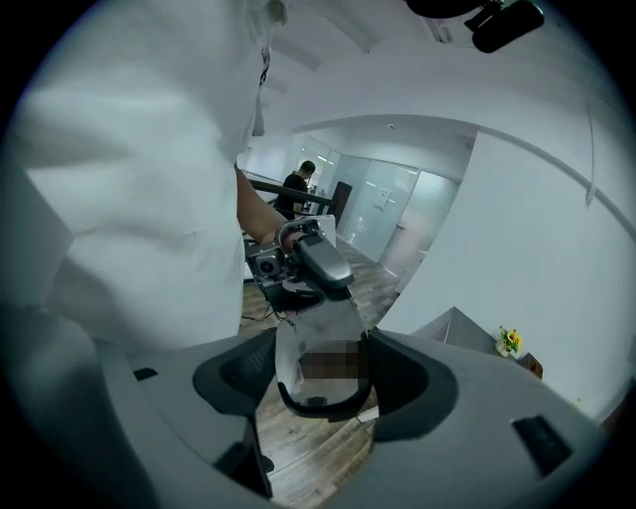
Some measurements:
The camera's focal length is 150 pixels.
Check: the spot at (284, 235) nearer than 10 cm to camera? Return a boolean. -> False
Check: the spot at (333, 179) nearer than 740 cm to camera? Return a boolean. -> True
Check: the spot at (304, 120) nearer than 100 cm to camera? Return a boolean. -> False
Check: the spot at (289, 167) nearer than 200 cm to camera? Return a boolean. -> False
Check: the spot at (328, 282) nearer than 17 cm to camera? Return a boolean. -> True
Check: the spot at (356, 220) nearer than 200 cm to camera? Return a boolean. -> False
